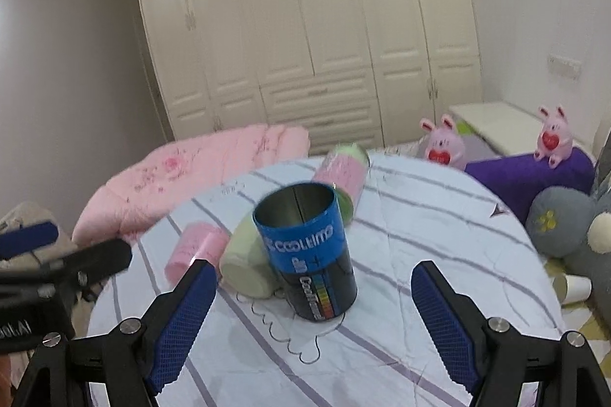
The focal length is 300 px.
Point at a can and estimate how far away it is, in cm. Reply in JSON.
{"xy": [318, 234], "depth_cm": 20.9}
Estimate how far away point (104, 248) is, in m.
0.119
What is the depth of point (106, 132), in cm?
260.4
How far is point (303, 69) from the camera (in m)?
1.976
